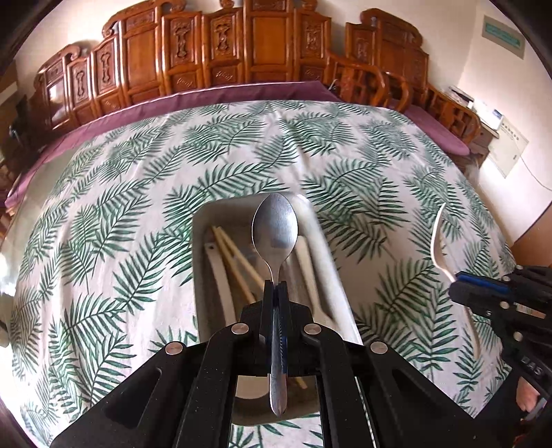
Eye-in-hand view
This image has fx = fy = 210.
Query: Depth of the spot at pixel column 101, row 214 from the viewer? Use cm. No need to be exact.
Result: It's roughly 26 cm from the lens.
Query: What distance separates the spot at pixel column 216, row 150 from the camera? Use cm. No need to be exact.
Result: About 36 cm.
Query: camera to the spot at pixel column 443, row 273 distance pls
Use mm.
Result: 240 mm or so.
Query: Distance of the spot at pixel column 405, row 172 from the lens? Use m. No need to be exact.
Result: The depth is 0.37 m.
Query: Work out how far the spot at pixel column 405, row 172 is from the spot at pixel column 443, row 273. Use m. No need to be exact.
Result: My estimate is 0.23 m.
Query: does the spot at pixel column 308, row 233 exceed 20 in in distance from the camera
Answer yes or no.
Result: No
